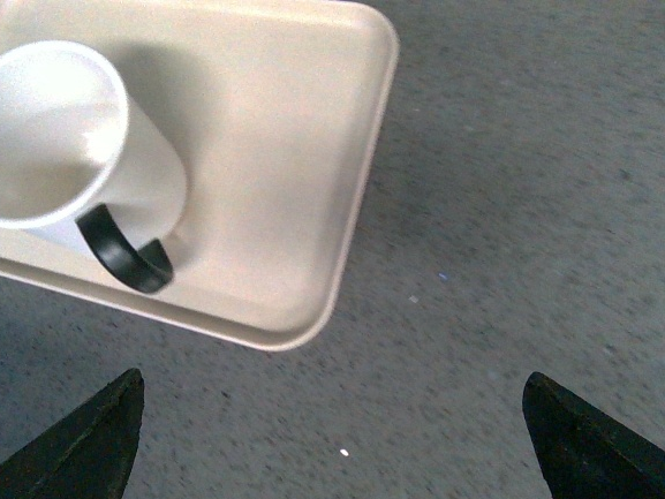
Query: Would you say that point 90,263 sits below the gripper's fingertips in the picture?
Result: no
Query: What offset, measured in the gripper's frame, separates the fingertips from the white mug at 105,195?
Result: left: 8.8 centimetres / up: 0.5 centimetres / forward: 10.8 centimetres
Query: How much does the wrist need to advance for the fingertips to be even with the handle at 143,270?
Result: 8.9 centimetres
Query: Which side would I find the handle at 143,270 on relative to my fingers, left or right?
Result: left
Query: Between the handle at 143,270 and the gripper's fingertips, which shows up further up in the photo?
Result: the handle at 143,270
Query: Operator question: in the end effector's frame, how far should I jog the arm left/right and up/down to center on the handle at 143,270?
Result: left: 7.1 centimetres / down: 2.0 centimetres
